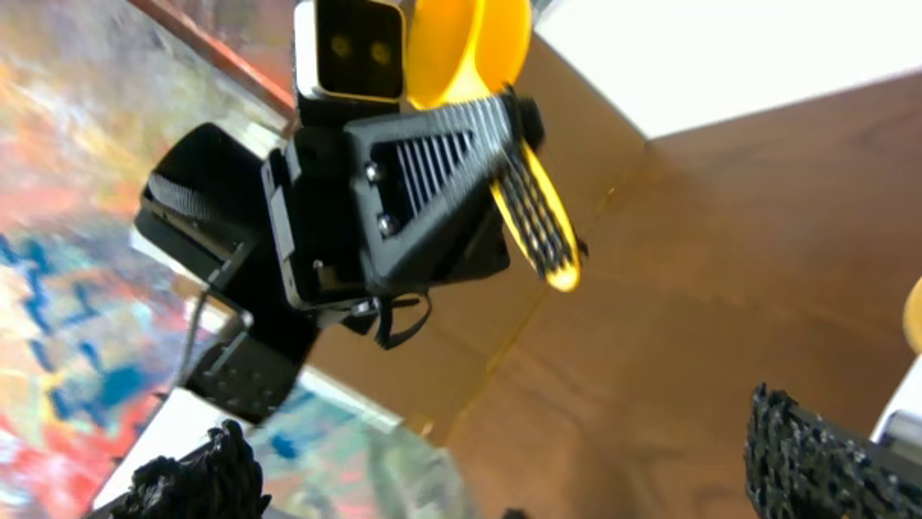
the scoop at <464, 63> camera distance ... 16.6 centimeters.
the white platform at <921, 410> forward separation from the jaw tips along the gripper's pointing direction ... 21.4 centimeters.
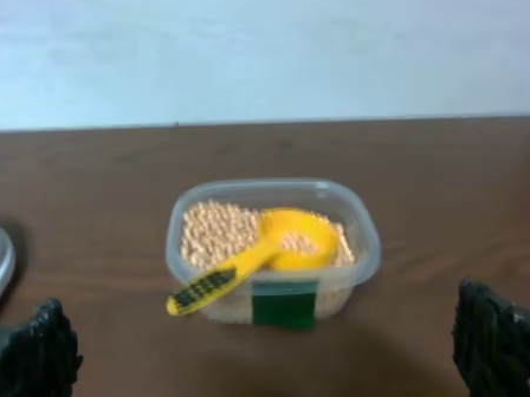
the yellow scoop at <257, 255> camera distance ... 26.9 centimeters.
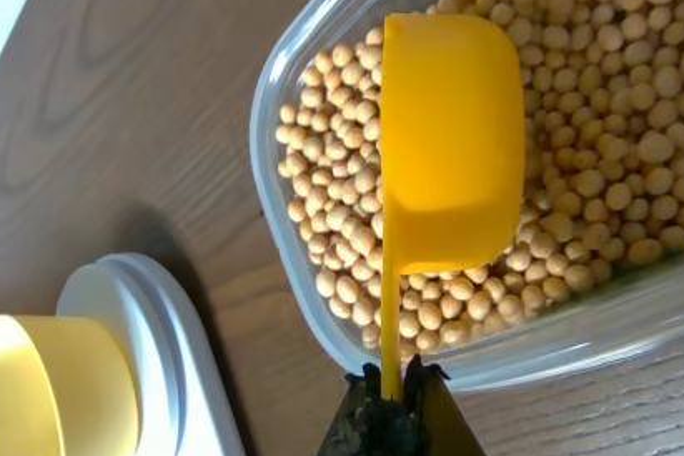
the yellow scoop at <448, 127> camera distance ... 10.5 centimeters.
